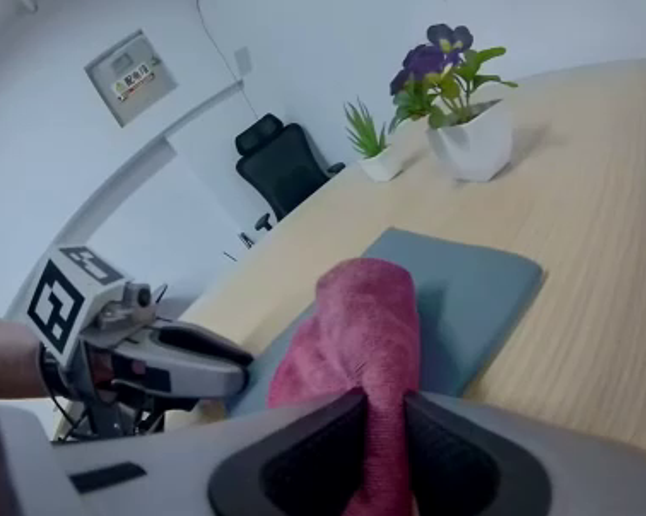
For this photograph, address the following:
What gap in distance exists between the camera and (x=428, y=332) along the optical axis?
13.6 centimetres

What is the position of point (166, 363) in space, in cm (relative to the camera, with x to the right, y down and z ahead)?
(-12.0, 7.6, 17.7)

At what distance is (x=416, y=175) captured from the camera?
351 mm

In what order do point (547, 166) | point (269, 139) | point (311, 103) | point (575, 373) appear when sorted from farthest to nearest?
point (269, 139), point (311, 103), point (547, 166), point (575, 373)

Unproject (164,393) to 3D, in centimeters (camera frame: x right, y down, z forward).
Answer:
(-12.7, 10.2, 17.8)

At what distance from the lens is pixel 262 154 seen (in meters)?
1.780

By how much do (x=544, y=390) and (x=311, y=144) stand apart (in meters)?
1.998

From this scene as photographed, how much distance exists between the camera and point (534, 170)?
7.54 inches

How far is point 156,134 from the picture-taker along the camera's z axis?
5.490 feet

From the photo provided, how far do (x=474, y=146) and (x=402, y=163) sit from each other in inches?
9.12

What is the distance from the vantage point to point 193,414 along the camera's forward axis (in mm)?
243

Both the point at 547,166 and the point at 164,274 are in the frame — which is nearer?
the point at 547,166

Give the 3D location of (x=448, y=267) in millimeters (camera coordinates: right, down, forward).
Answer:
(86, 6, 162)

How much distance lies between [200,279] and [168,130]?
1148mm

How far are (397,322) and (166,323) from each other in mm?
234

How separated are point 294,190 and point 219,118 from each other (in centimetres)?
83.9

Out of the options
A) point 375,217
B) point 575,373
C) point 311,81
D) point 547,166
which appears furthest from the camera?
point 311,81

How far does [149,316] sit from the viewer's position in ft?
0.765

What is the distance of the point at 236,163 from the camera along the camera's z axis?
1951 mm

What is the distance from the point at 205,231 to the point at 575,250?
2.194 meters

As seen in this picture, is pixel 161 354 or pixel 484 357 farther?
pixel 161 354

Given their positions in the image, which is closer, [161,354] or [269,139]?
[161,354]

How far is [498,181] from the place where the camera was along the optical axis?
215mm
